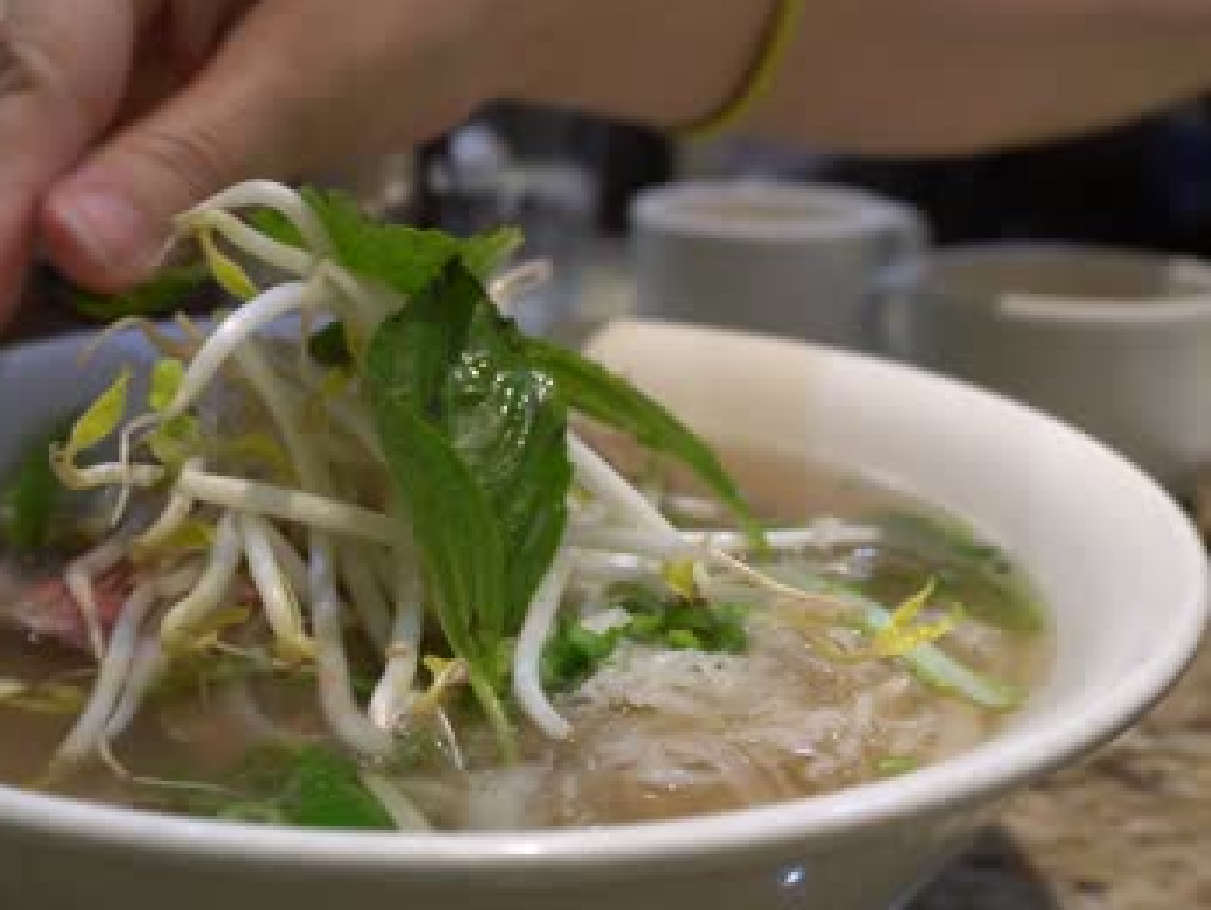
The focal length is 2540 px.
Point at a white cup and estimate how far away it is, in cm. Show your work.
Position in the image: (775, 257)
Edge pixels: (631, 246), (918, 267)
Apparent span = √((918 − 631)² + (267 − 246)²) = 288 px
Real span ≈ 7.6 cm
Depth = focal length × real span / apparent span = 2540 × 7.6 / 288 = 67.0 cm
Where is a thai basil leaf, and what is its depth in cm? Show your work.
Position in the image: (470, 456)
Edge pixels: (449, 264), (495, 666)
Apparent span = √((495 − 449)² + (666 − 264)²) = 405 px
Real span ≈ 5.8 cm
Depth = focal length × real span / apparent span = 2540 × 5.8 / 405 = 36.4 cm
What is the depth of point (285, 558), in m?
0.38
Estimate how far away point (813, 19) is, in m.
0.55
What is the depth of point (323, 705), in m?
0.36
